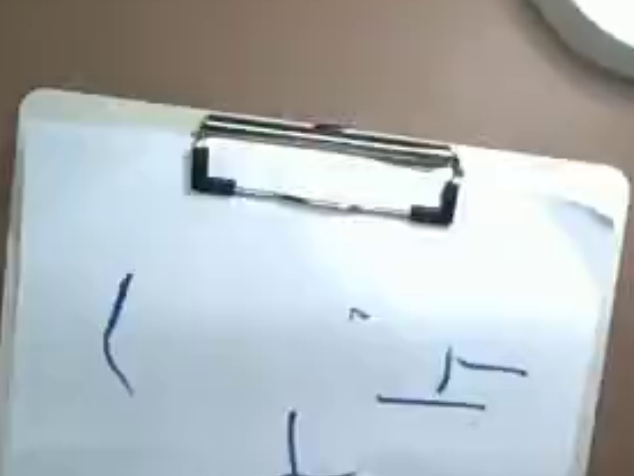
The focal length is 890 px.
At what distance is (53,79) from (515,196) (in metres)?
0.171

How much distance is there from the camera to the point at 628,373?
12.71 inches

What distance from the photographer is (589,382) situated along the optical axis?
322 mm

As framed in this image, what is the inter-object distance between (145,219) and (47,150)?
4.3cm

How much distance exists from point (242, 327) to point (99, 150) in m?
0.081

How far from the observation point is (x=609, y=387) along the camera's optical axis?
0.323 meters

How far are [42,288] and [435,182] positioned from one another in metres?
0.148

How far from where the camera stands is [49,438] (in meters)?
0.333

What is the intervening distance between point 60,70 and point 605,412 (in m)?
0.236

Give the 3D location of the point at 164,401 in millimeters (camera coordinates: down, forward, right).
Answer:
(61, 330, -56)

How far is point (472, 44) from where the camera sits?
327 mm

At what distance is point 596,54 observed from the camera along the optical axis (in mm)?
314

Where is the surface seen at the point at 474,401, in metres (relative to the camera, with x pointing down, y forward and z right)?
(0.061, 0.324, 0.059)

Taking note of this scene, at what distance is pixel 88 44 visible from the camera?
335 millimetres

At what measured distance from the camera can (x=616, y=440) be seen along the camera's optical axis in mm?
323

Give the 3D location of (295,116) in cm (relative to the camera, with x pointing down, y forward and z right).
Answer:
(-4.3, 33.1, -0.7)

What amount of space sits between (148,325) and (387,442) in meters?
0.098

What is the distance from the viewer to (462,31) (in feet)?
1.074
